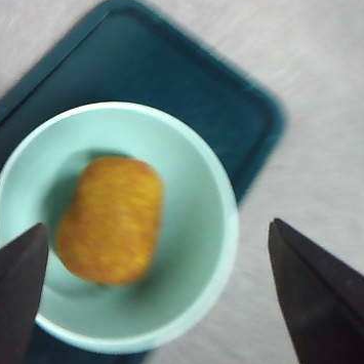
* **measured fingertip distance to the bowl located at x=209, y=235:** 13.9 cm.
